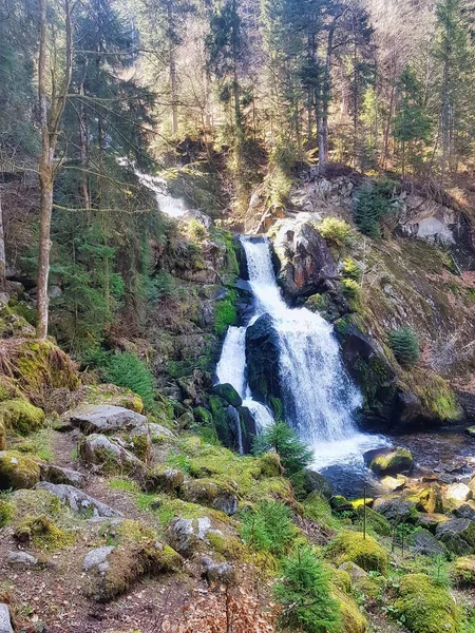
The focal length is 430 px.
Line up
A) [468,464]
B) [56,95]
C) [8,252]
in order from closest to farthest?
1. [56,95]
2. [8,252]
3. [468,464]

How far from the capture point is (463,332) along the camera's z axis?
74.8 feet

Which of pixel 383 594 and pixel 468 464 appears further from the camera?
pixel 468 464

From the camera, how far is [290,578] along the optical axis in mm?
3465

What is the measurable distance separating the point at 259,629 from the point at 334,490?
388 inches

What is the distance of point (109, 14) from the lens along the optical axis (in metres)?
12.1

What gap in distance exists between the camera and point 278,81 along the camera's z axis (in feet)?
93.5

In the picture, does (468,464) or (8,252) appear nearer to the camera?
(8,252)

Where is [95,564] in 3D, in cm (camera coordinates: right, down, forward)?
(-111, 195, 334)

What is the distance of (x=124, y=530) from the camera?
156 inches

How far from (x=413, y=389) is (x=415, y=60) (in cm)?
2606

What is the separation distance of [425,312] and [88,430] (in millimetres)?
20019

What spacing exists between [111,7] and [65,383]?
11.9 m

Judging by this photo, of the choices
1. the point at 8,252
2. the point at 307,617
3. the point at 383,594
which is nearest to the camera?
the point at 307,617

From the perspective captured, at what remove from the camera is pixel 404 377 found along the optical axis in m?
18.9

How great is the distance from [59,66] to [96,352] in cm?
974

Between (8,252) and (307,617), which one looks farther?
(8,252)

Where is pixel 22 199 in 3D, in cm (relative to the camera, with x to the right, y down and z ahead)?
(-700, -380, 1389)

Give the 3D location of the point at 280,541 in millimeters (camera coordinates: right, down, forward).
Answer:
(499, 2632, 4977)

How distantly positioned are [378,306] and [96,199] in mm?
14066

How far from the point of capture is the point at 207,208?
82.2 ft

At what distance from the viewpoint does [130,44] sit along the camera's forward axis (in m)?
14.8

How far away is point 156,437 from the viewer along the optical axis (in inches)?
315
